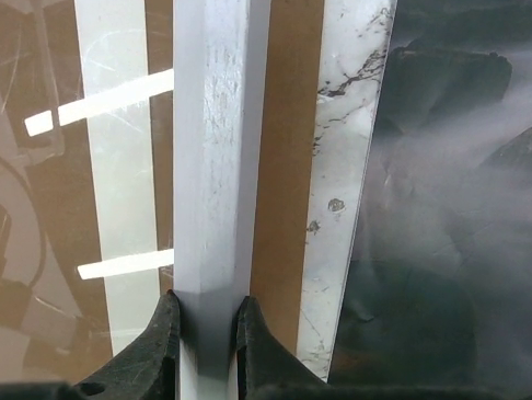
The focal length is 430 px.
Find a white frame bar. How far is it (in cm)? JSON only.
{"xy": [221, 21], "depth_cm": 10.6}
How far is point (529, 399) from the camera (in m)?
0.17
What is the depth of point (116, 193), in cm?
17.1
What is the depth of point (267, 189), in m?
0.16
